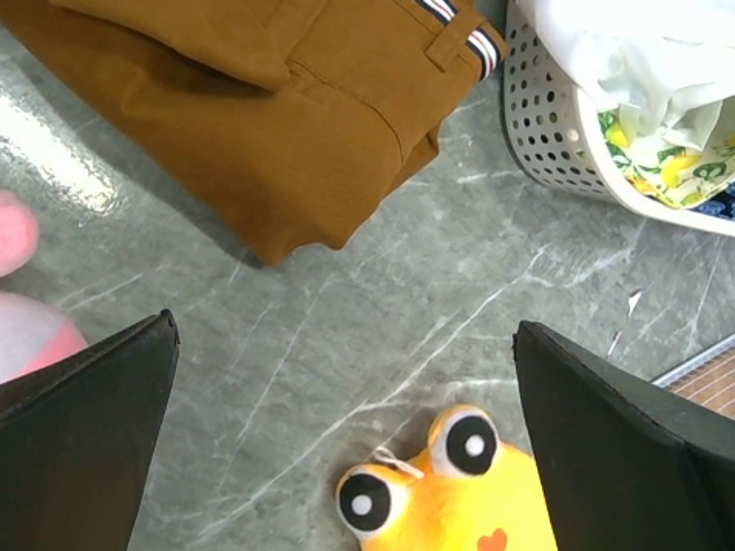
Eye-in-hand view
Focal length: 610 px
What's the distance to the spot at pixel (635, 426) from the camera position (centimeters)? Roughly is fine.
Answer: That's 8 cm.
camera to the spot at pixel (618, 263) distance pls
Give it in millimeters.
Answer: I'd estimate 460 mm.
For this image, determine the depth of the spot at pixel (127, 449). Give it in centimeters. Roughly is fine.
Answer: Roughly 12 cm.
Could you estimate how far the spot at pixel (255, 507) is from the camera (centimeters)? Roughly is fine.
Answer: Roughly 32 cm from the viewpoint.
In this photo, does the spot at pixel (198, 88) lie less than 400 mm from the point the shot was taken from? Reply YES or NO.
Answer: YES
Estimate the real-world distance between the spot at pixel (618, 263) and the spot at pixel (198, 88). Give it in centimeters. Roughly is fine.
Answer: About 35 cm apart.
